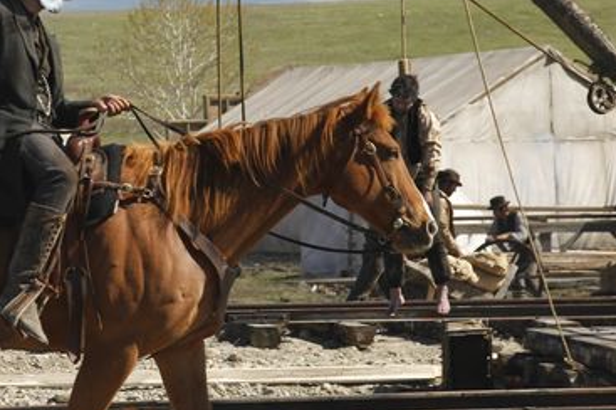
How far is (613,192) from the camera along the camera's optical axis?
34136mm

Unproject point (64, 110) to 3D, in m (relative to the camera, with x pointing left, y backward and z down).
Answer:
(1.18, -7.77, -0.46)

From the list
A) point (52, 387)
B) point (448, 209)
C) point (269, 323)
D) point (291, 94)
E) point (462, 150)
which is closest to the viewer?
point (52, 387)

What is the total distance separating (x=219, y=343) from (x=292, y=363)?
5.04ft

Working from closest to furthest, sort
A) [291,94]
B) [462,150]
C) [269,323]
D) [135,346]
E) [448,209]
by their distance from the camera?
[135,346] → [269,323] → [448,209] → [462,150] → [291,94]

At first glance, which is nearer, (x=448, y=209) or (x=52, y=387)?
(x=52, y=387)

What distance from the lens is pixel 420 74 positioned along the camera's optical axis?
120 ft

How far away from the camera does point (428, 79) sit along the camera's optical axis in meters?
35.2

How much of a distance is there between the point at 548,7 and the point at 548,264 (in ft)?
50.6

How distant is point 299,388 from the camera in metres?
13.2

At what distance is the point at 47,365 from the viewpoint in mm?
14736

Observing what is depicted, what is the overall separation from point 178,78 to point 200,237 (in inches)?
2691

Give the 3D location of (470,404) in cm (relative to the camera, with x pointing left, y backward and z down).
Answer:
(-105, -1061, 129)

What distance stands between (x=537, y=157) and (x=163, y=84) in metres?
43.8

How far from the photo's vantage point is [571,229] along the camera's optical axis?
101ft

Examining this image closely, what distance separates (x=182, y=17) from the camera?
75.9 meters

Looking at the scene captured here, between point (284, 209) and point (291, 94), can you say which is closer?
point (284, 209)

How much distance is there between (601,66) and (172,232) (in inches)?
221

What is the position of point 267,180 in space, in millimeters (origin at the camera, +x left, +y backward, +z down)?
(188, -7565, -114)

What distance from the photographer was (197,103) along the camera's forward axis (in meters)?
75.6

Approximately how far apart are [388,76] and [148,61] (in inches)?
1628

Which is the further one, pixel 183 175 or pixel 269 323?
pixel 269 323

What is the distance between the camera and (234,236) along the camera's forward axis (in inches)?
296
